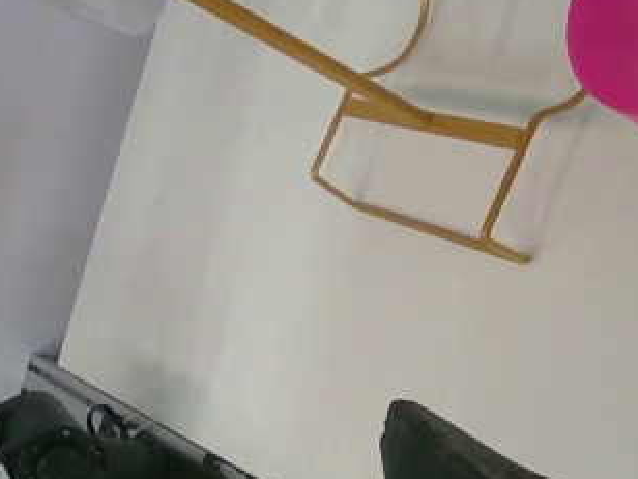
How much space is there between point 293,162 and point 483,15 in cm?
17.8

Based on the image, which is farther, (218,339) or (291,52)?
(218,339)

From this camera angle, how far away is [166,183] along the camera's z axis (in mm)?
787

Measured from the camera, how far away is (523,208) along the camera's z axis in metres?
0.489

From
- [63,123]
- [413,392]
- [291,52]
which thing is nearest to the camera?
[291,52]

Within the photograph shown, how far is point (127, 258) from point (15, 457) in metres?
0.295

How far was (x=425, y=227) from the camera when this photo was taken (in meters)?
0.533

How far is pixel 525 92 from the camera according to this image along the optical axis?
1.684 feet

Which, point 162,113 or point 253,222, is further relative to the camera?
point 162,113

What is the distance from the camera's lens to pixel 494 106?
0.526 meters

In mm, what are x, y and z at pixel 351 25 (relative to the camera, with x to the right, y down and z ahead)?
(22, -162, 650)

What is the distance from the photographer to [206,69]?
79.0 cm

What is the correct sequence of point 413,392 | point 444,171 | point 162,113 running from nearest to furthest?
point 413,392 → point 444,171 → point 162,113

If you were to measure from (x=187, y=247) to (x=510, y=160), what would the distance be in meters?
0.324

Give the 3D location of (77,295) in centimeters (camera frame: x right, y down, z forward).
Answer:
(-26.4, 6.0, 85.8)

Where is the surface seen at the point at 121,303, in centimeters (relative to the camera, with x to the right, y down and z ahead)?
(-19.6, 6.3, 78.5)

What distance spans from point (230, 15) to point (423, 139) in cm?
19.7

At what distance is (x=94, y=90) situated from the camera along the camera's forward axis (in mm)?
917

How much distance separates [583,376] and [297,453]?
0.210m

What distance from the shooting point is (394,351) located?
52.3 cm

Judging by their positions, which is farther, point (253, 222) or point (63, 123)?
point (63, 123)

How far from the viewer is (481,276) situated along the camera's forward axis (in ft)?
1.624

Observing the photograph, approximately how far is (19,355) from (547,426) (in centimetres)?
65.5
